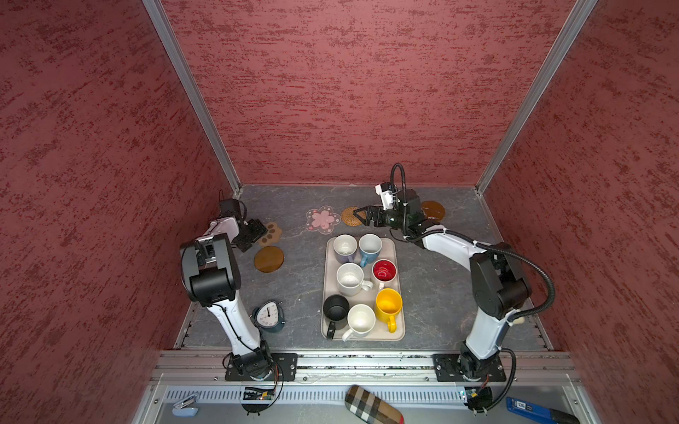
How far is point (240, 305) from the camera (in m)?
0.606
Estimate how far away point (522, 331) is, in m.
0.829
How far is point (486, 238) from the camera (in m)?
1.063
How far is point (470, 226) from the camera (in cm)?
110.0
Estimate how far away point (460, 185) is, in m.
1.272
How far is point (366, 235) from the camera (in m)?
0.937
